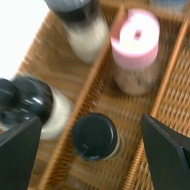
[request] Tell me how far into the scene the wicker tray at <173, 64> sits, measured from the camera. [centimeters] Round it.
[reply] About 23 centimeters
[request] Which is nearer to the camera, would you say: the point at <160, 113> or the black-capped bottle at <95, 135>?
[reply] The black-capped bottle at <95, 135>
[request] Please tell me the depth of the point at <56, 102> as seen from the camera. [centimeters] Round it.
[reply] About 21 centimeters
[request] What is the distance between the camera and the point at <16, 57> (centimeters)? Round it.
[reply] About 36 centimeters
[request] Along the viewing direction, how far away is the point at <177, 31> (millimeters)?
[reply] About 265 millimeters
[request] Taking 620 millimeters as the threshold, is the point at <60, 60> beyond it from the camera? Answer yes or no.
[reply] No
